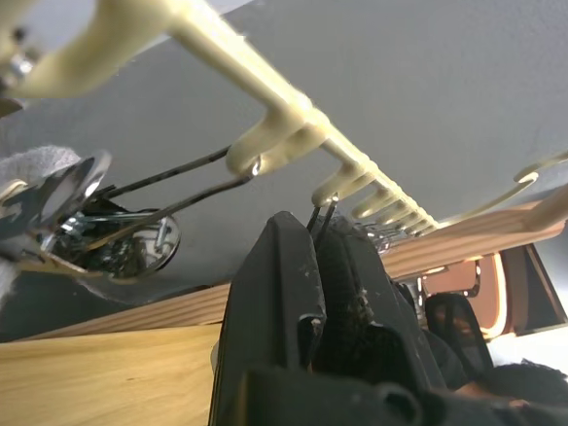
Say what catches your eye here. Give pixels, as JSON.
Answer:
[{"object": "clip", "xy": [320, 211]}]

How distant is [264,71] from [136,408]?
12.76 inches

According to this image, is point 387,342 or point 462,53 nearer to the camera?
point 387,342

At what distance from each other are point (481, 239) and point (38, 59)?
0.425m

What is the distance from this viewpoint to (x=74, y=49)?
0.224ft

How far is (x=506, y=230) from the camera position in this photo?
0.405 metres

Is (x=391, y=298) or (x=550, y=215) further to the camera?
(x=550, y=215)

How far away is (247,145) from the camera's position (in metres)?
0.086

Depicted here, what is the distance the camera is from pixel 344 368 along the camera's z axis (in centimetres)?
6.7

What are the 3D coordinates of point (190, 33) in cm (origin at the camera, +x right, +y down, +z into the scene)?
(-1.5, -2.8, 5.9)

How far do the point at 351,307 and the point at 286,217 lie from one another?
2.8 cm

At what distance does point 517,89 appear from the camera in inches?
20.24

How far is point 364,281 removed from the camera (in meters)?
0.071

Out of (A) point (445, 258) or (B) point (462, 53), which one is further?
(B) point (462, 53)

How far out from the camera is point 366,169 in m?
0.103

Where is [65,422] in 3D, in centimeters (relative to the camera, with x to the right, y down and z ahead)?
(-14.7, 14.1, 25.3)

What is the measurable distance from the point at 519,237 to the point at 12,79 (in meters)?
0.441

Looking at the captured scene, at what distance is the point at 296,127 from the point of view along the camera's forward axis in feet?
0.260
